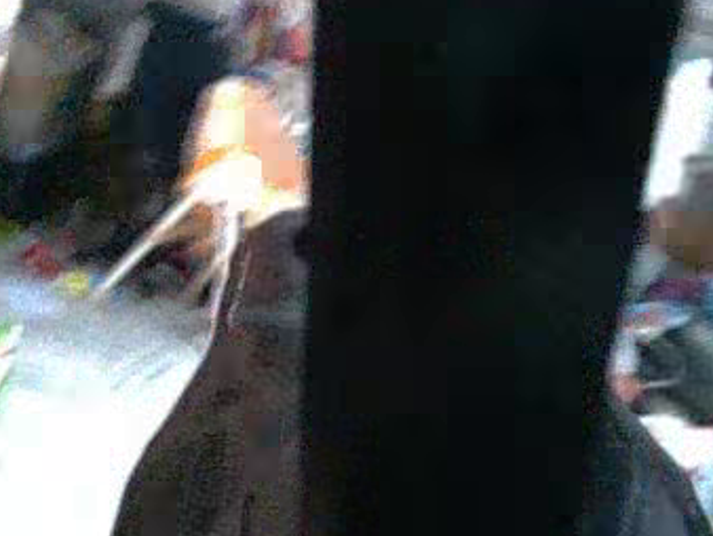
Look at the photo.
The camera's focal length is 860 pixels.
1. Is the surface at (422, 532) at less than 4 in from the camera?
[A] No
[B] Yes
B
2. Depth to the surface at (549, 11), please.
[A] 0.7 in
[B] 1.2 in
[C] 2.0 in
C
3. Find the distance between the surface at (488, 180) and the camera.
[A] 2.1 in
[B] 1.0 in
A
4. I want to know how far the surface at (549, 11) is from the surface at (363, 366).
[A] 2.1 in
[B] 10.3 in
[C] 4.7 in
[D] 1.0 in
D
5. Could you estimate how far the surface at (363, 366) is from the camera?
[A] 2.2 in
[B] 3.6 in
A
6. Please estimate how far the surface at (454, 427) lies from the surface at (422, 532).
0.3 in.
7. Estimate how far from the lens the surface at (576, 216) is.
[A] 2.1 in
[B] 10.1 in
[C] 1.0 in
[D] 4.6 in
A
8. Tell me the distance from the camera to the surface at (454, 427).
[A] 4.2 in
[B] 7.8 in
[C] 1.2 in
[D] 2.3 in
D
